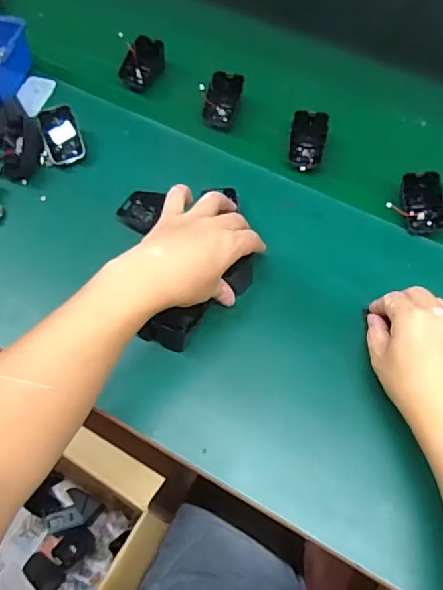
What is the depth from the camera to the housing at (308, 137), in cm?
61.3
